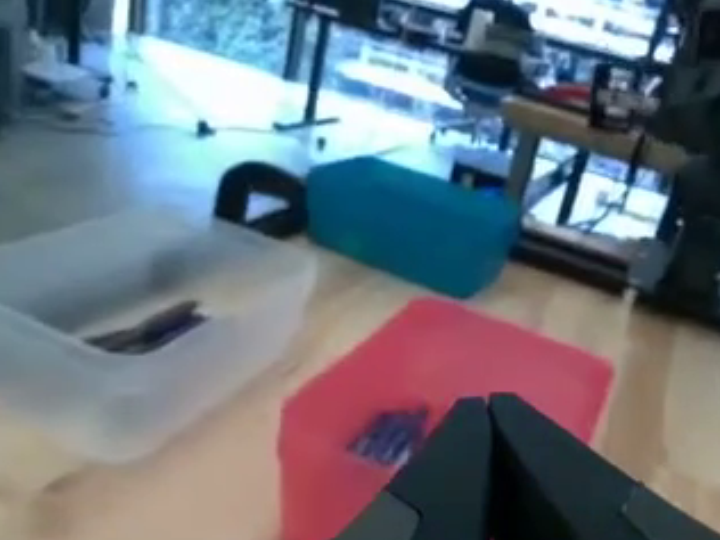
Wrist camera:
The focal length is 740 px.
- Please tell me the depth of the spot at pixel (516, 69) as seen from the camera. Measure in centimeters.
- about 382.8 cm
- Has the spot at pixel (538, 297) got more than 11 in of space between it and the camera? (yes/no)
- yes
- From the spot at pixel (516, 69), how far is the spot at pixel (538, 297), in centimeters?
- about 337.8 cm
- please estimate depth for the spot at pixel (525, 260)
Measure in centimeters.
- about 77.2 cm
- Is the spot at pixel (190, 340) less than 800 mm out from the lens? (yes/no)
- yes
